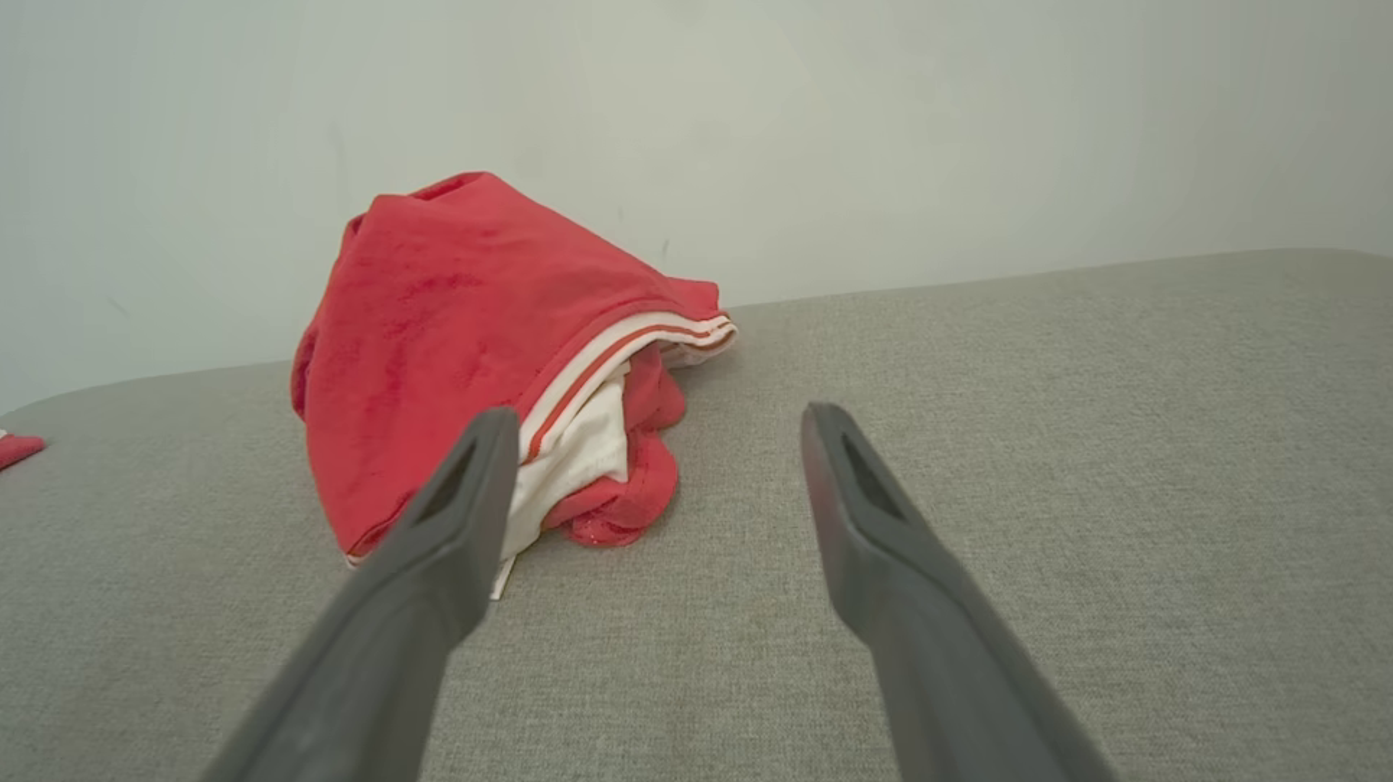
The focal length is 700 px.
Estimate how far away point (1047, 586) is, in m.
0.221
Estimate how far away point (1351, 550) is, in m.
0.213
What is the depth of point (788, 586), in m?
0.240
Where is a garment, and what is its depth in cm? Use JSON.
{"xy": [488, 309], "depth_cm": 26.2}
